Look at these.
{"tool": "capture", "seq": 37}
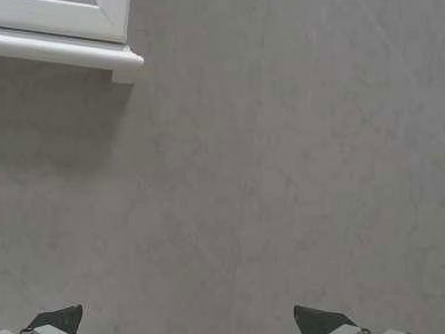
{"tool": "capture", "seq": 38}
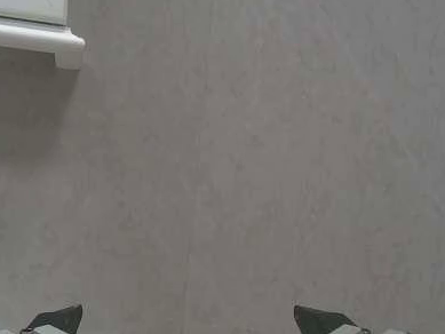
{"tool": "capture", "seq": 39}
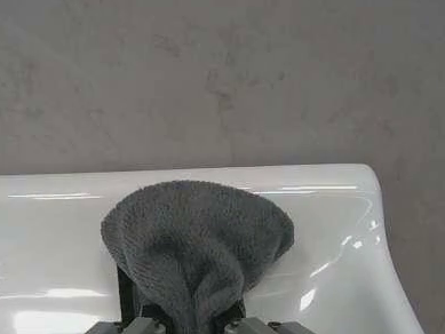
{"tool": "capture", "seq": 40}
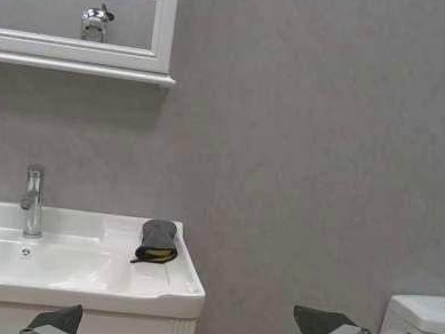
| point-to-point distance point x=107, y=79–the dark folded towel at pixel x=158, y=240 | 38cm |
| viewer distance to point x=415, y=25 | 113cm |
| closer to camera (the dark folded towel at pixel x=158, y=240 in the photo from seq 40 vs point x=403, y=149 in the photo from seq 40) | the dark folded towel at pixel x=158, y=240 in the photo from seq 40 |
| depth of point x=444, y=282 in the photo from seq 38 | 73cm |
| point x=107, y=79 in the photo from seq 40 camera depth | 100cm |
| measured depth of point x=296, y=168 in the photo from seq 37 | 61cm |
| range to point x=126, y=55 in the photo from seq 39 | 22cm |
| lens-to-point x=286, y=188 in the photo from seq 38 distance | 63cm |
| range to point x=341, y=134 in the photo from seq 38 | 65cm |
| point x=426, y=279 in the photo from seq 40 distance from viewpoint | 122cm |
